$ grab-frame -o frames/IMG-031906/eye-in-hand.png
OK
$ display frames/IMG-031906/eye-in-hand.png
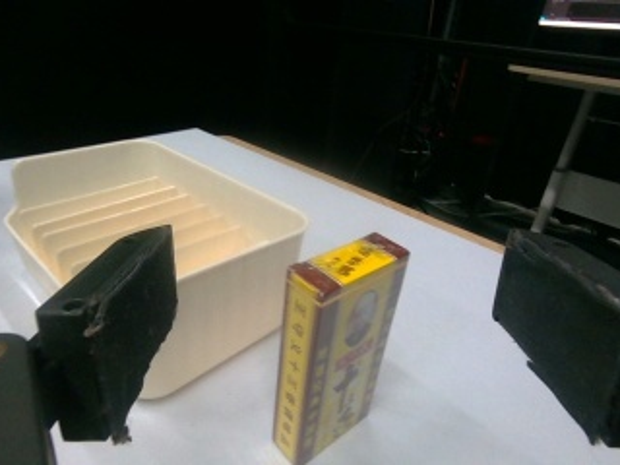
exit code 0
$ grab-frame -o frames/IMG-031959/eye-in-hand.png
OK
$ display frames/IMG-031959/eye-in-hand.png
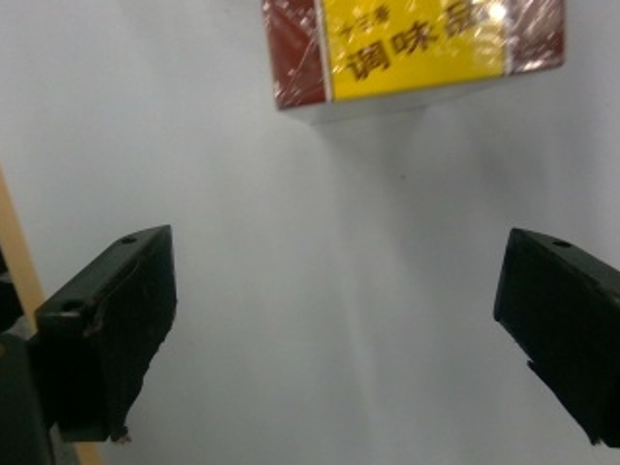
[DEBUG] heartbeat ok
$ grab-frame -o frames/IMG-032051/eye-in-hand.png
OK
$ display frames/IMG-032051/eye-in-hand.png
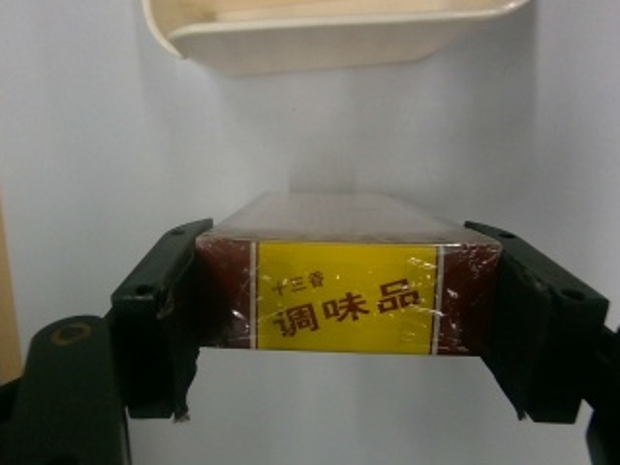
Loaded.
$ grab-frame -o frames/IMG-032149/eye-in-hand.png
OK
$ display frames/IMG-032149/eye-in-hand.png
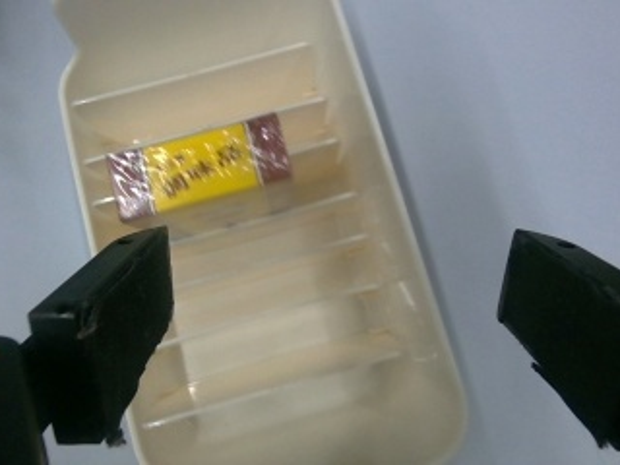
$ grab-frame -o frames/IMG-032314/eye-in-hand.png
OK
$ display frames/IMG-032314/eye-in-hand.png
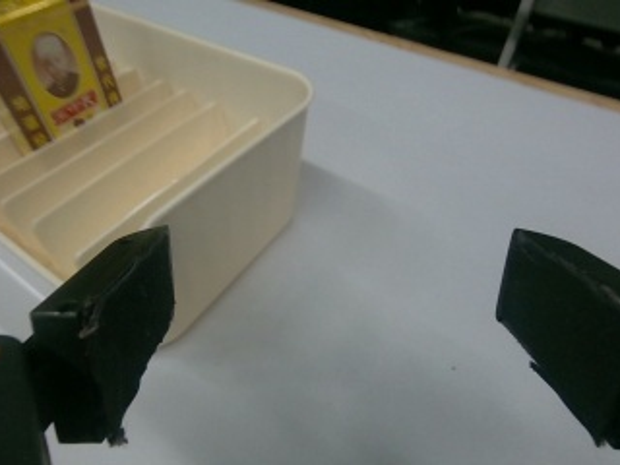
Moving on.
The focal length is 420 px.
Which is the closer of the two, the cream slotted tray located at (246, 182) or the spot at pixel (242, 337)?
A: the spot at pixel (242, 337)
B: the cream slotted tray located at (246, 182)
B
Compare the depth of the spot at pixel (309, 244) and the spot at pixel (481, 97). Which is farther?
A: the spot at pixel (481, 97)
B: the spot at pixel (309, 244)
A
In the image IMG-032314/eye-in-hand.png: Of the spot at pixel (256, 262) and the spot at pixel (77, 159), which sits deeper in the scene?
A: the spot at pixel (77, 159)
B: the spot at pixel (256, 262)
B
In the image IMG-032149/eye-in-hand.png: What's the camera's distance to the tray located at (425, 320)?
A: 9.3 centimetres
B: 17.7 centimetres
B
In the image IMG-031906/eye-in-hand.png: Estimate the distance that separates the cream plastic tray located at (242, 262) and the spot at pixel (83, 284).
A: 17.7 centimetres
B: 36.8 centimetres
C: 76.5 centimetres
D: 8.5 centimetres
A
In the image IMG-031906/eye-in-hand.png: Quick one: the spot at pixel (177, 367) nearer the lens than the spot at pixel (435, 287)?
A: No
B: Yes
B
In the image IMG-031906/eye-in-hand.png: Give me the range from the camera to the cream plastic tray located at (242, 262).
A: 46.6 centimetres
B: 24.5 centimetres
B
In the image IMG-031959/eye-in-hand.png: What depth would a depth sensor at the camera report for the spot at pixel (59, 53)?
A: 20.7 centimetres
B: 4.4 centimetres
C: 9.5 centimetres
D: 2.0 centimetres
A
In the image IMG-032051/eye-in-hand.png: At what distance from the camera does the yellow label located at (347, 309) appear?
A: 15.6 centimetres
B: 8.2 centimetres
B
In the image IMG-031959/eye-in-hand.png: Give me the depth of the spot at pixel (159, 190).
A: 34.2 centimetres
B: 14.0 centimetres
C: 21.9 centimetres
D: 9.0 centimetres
C
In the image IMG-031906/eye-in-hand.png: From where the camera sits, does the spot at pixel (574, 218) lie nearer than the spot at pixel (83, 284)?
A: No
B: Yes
A
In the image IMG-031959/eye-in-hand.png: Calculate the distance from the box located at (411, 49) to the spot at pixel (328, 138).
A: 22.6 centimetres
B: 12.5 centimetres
B
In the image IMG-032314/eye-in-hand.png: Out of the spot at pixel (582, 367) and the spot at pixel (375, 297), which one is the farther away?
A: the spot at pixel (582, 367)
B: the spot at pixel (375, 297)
B
